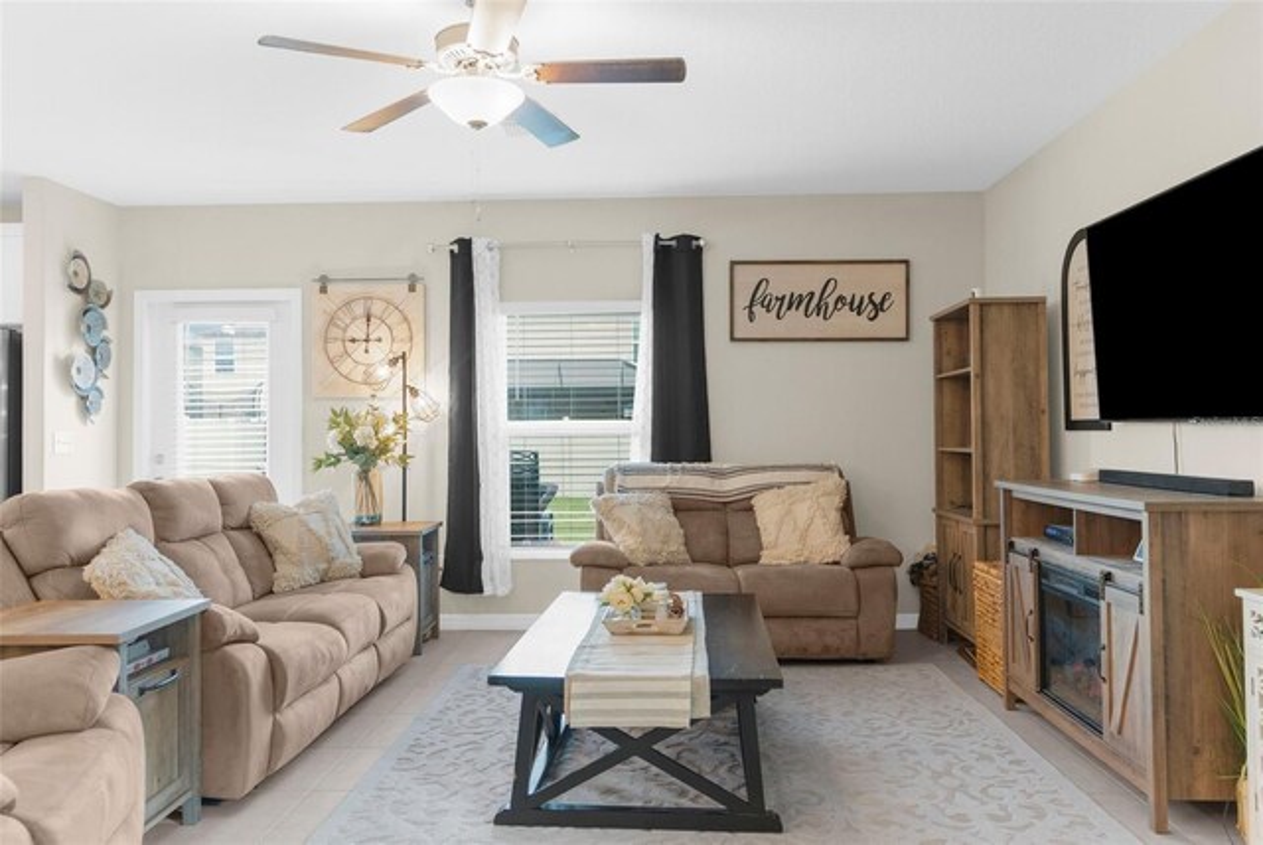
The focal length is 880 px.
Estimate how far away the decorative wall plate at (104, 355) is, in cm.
547.3
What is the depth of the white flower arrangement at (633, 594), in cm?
323.7
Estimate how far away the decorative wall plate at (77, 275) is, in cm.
530.5
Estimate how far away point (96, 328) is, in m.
5.35
